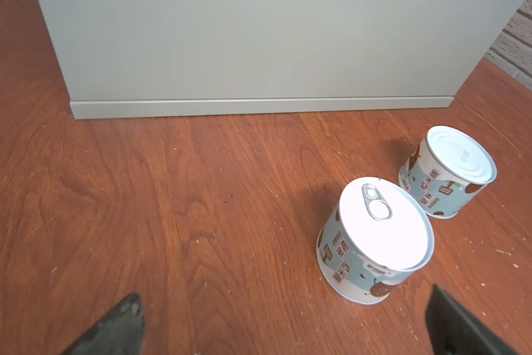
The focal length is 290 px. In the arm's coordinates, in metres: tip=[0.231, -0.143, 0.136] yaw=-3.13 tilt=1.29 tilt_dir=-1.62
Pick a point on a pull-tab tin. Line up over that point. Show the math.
Pull-tab tin: pixel (375, 242)
Where the gripper would land: below the image
Offset right in the image ≈ 0.083 m
Offset up in the image ≈ 0.069 m
Image right, in the arm's axes = (cos(yaw), sin(yaw)) = (cos(-3.13), sin(-3.13)) = (-1.000, -0.012)
Image up, in the arm's axes = (-sin(yaw), cos(yaw)) = (0.012, -1.000)
Move = offset right * image right + offset up * image up = 0.083 * (-1.000, -0.012) + 0.069 * (0.012, -1.000) = (-0.082, -0.070) m
Goal = tip + move = (0.231, -0.143) + (-0.082, -0.070) = (0.149, -0.213) m
Distance to move = sqrt((-0.082)^2 + (-0.070)^2) = 0.108 m
Lined up before moving (within 0.02 m)? 0.108 >= 0.02, so no
